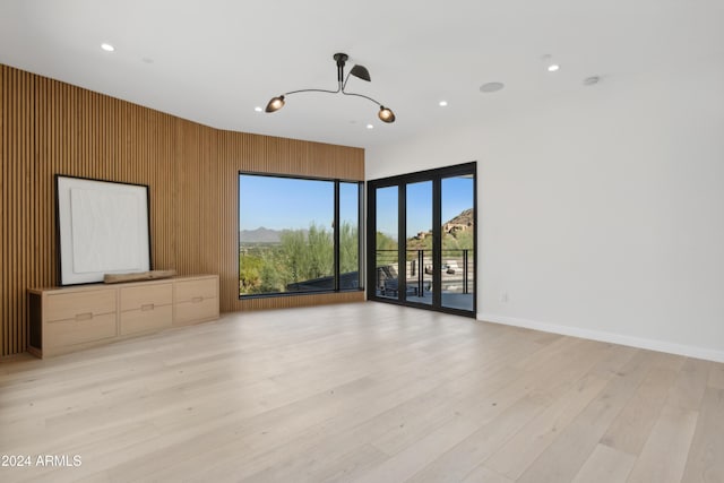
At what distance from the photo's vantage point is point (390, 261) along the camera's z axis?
254 inches

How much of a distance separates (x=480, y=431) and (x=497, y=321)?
9.81ft

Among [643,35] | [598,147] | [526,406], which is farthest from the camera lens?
[598,147]

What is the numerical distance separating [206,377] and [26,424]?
108 cm

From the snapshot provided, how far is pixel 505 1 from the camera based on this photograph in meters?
2.54

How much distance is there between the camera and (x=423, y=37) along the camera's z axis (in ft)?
9.89

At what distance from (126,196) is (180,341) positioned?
1945mm

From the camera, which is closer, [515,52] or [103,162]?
[515,52]

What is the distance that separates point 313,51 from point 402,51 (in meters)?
0.80

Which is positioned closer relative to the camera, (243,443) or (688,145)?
(243,443)

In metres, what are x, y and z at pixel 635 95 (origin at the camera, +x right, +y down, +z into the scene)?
(2.86, -1.53, 3.75)

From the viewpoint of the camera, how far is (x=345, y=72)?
367 cm

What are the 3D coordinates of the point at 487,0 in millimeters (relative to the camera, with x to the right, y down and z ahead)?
(886, -1708, 2533)

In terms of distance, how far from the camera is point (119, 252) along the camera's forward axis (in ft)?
14.2

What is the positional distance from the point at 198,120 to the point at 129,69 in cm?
157

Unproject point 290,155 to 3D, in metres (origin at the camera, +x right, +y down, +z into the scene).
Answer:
(-1.21, -1.45, 6.03)

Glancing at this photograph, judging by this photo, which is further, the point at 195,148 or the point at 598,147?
the point at 195,148

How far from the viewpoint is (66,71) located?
3656mm

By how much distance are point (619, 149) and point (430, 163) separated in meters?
2.49

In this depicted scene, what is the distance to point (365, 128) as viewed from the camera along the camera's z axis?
544cm

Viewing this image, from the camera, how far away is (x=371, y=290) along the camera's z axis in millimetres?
6637

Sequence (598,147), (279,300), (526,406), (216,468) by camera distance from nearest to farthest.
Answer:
(216,468)
(526,406)
(598,147)
(279,300)

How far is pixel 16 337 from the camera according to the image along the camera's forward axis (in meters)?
3.60
